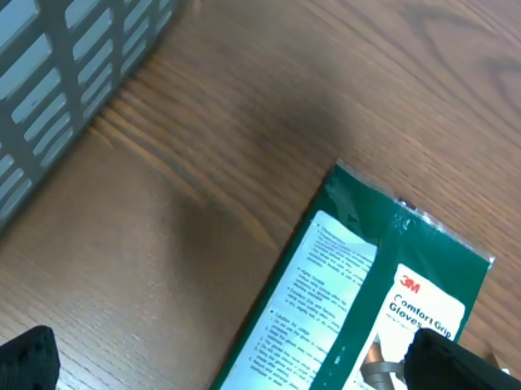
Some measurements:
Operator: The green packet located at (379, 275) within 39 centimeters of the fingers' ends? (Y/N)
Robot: Y
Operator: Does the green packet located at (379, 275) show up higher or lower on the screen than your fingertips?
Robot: higher
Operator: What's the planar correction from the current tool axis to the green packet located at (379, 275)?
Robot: 10.5 centimeters right, 9.6 centimeters down
